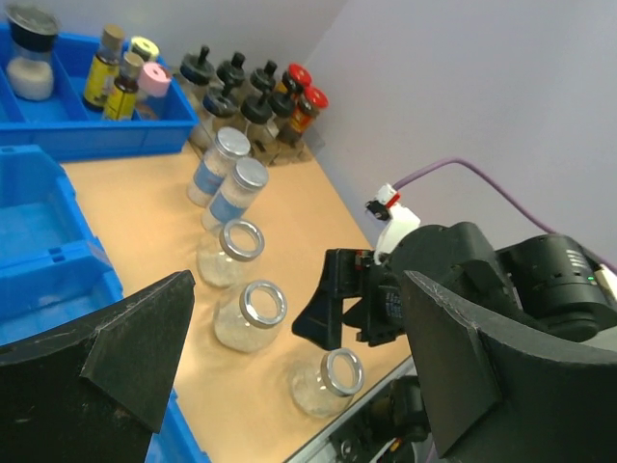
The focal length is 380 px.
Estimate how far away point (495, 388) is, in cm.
7.7
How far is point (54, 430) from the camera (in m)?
0.07
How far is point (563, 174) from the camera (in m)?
0.63
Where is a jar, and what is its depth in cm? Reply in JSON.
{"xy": [245, 327], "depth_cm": 51.4}
